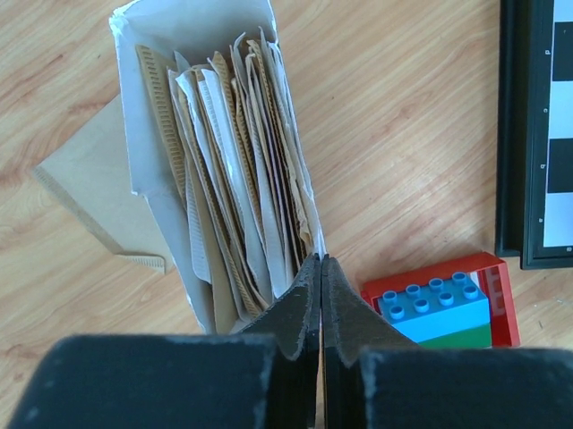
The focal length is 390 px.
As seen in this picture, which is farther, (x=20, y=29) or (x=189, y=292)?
(x=20, y=29)

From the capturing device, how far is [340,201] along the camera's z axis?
28.2cm

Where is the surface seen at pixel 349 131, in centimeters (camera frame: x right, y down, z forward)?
(4.6, -5.9, 27.5)

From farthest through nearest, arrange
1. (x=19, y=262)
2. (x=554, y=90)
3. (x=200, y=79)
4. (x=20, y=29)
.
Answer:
(x=19, y=262) → (x=20, y=29) → (x=554, y=90) → (x=200, y=79)

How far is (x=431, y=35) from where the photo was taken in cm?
26.3

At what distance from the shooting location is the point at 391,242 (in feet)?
0.934

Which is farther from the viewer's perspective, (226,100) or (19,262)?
(19,262)

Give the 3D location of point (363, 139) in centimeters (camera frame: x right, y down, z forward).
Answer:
(5.5, -5.4, 27.5)

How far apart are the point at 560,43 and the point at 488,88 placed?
0.167 ft

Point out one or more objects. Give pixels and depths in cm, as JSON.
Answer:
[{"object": "loose brown filter", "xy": [91, 188], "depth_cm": 28.7}]

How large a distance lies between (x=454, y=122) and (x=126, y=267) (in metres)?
0.262

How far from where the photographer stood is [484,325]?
232 mm

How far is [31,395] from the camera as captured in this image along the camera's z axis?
0.034 metres

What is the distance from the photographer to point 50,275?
29.9 centimetres

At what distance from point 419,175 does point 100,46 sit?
0.782ft

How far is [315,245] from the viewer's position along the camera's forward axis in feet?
0.533

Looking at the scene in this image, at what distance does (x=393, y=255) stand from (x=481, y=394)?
0.869ft

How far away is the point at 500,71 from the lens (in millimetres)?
261
